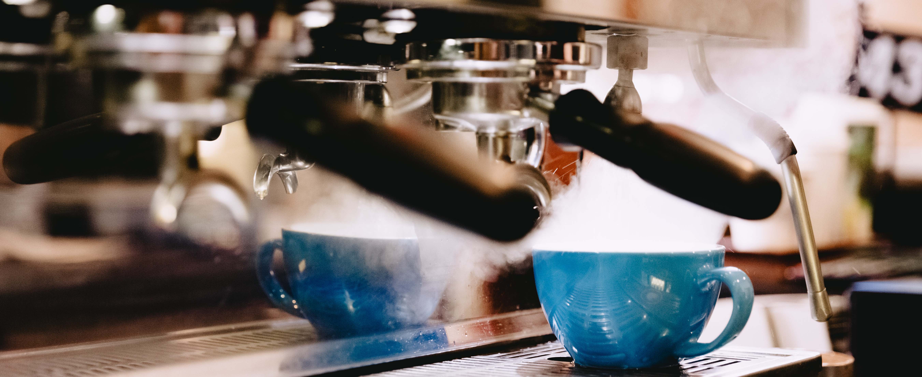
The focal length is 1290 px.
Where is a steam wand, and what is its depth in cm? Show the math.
Location: (787, 171)
Edge pixels: (699, 41), (829, 314)
Apparent span = sqrt((829 - 699)^2 + (314 - 41)^2) = 302 px
Actual span ≈ 14.9 cm
Distance from the camera = focal length * actual span / apparent span = 1290 * 14.9 / 302 = 63.6 cm
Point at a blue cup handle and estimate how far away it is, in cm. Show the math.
Location: (736, 316)
Edge pixels: (700, 355), (745, 273)
Apparent span = sqrt((745 - 700)^2 + (355 - 273)^2) = 94 px
Actual span ≈ 4.8 cm
Distance from the camera = focal length * actual span / apparent span = 1290 * 4.8 / 94 = 65.9 cm
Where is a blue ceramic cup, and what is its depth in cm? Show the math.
Location: (636, 299)
Edge pixels: (538, 296), (750, 303)
Apparent span = sqrt((750 - 538)^2 + (303 - 296)^2) = 212 px
Actual span ≈ 10.8 cm
Distance from the camera = focal length * actual span / apparent span = 1290 * 10.8 / 212 = 65.7 cm
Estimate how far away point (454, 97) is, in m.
0.56
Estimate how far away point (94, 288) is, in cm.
64.6
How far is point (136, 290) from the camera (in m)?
0.66
